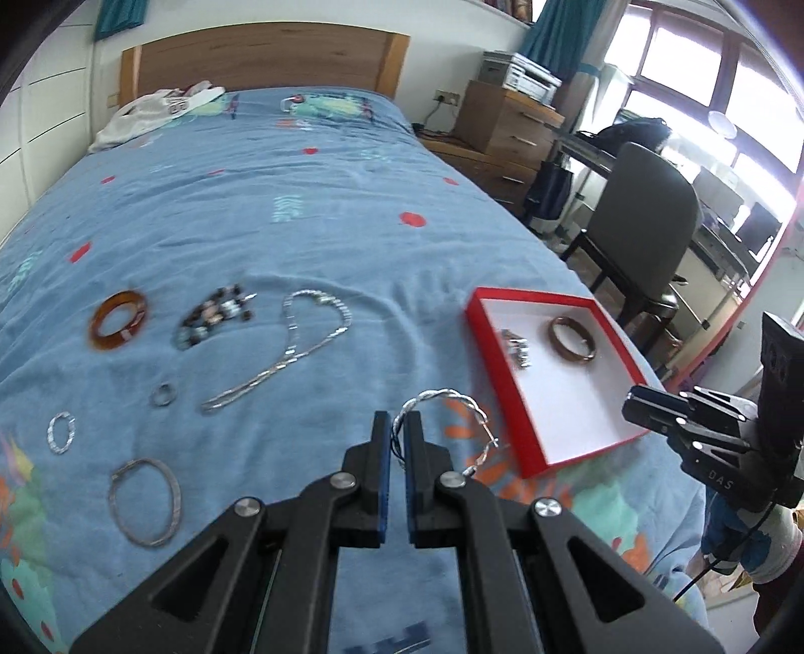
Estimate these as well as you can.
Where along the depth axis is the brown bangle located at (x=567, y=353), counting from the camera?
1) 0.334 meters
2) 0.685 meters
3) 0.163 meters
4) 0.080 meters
1) 0.334 meters
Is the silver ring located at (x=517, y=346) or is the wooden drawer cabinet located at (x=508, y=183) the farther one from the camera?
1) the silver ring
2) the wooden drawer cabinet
2) the wooden drawer cabinet
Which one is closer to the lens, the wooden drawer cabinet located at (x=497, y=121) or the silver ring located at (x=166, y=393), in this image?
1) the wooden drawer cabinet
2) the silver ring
2) the silver ring
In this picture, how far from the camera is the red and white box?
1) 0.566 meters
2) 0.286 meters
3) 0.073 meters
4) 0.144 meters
2) 0.286 meters
